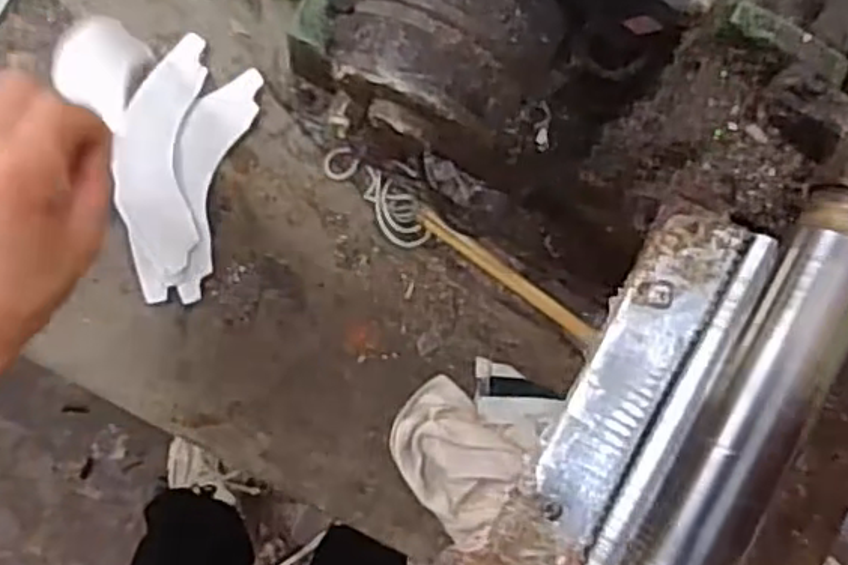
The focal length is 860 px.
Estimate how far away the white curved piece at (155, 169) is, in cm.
49.5
